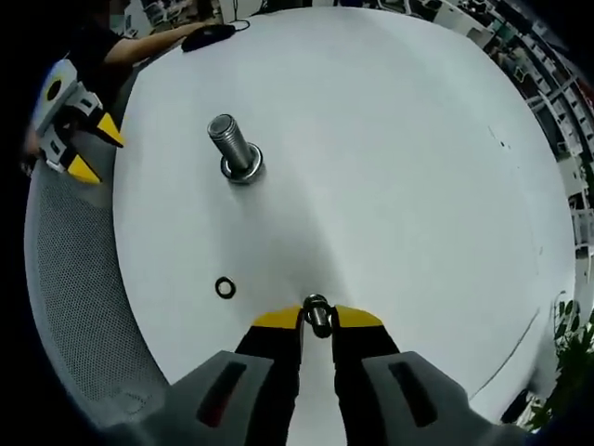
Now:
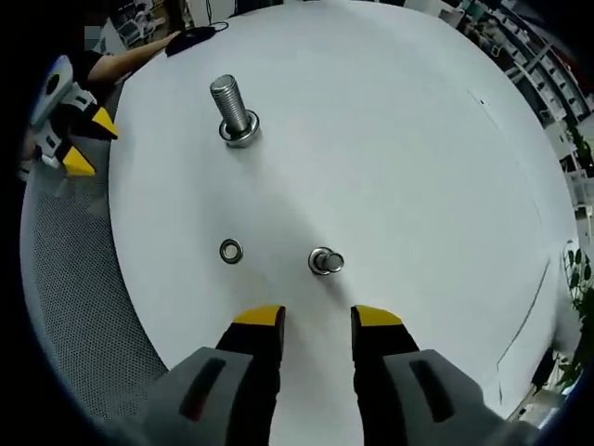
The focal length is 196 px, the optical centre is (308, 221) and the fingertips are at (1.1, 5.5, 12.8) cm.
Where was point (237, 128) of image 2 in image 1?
[238, 166]
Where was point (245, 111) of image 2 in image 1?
[247, 148]
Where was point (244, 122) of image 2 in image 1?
[246, 160]
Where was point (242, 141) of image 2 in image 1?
[244, 179]
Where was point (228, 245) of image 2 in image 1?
[223, 281]
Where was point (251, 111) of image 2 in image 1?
[255, 146]
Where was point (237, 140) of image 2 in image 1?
[238, 179]
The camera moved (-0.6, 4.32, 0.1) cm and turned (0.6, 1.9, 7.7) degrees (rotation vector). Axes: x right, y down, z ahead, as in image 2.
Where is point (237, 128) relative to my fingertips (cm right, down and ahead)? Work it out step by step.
Same point in image 1: (238, 166)
Lens distortion: too large to triangulate
Estimated depth: about 14.2 cm
Right of the camera: about -5.9 cm
Down from the camera: about -7.7 cm
Offset = (right, down, depth) - fingertips = (-5.9, -7.7, 14.2) - (1.1, 5.5, 12.8) = (-7.0, -13.2, 1.4) cm
Between the fingers? no
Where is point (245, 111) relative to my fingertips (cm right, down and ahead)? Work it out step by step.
Same point in image 1: (247, 148)
Lens distortion: too large to triangulate
Estimated depth: about 13.5 cm
Right of the camera: about -5.1 cm
Down from the camera: about -9.0 cm
Offset = (right, down, depth) - fingertips = (-5.1, -9.0, 13.5) - (1.1, 5.5, 12.8) = (-6.2, -14.5, 0.7) cm
Between the fingers? no
